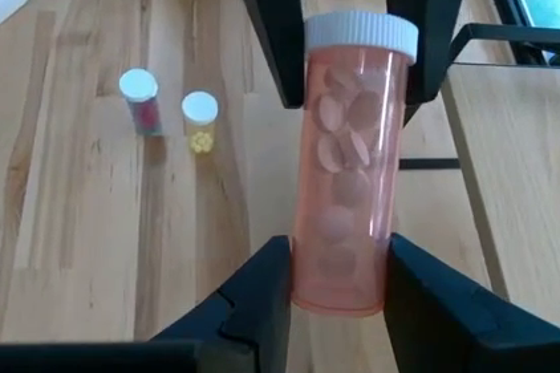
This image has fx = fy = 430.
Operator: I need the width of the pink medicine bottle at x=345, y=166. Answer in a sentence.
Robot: To fit around the pink medicine bottle at x=345, y=166, the fingers should spread 2.4 cm.
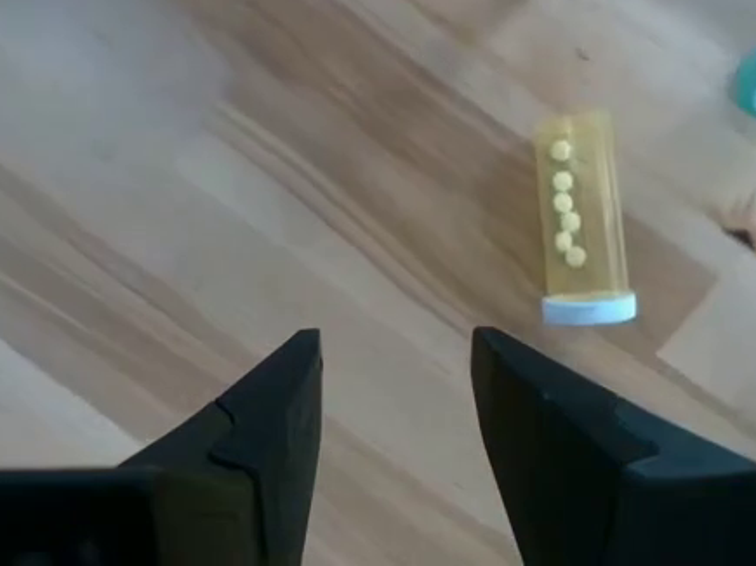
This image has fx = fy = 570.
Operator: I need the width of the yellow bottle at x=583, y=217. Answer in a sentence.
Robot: To fit around the yellow bottle at x=583, y=217, the fingers should spread 2.6 cm.
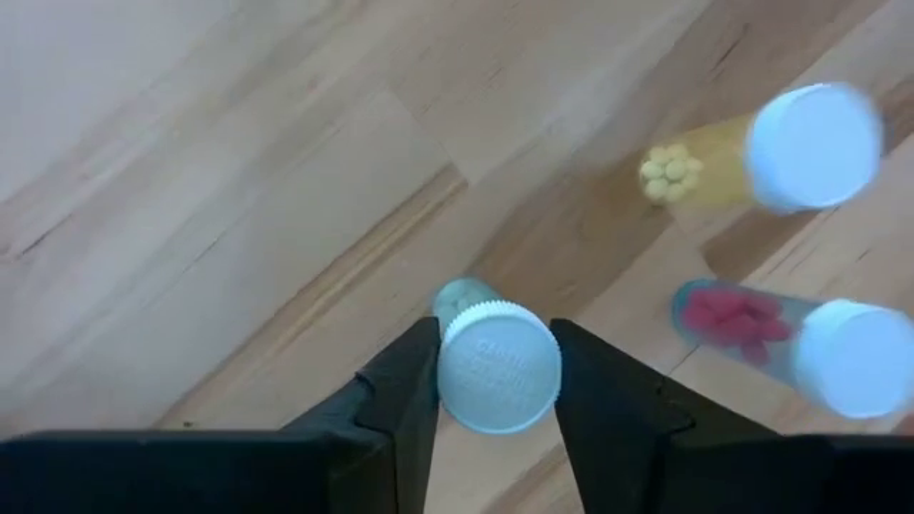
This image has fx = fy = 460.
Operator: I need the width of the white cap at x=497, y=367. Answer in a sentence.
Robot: To fit around the white cap at x=497, y=367, the fingers should spread 2.3 cm.
